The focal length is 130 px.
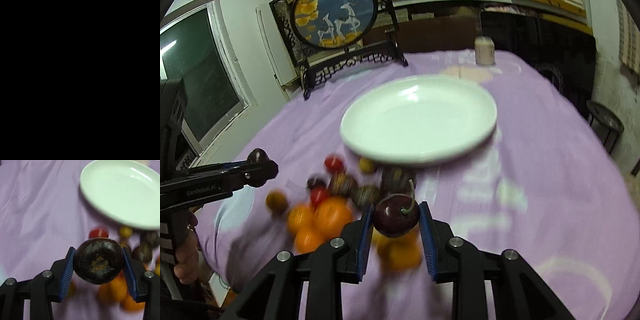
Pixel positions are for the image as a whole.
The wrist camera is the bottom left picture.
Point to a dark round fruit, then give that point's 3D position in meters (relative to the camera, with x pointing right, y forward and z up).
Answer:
(98, 262), at (0.015, 0.102, -0.018)

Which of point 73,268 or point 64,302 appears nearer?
point 73,268

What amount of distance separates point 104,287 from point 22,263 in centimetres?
13.2

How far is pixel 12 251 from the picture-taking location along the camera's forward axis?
20.4 cm

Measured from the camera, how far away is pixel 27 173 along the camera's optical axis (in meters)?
0.311

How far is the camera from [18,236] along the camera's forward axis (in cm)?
21.9

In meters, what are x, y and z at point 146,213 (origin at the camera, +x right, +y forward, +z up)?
(0.147, 0.252, 0.056)

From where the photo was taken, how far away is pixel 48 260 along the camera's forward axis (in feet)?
0.664

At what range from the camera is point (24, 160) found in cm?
34.4

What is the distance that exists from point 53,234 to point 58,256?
0.140 ft

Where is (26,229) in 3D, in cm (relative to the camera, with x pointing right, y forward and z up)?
(-10.1, 22.7, 1.6)

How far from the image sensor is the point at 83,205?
0.858 feet

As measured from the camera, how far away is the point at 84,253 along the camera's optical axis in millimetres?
101

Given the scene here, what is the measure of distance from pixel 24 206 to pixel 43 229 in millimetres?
77

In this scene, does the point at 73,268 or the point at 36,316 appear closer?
the point at 36,316

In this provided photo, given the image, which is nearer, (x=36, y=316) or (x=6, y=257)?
(x=36, y=316)

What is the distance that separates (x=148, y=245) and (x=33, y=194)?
26.4cm

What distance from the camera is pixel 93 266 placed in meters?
0.101
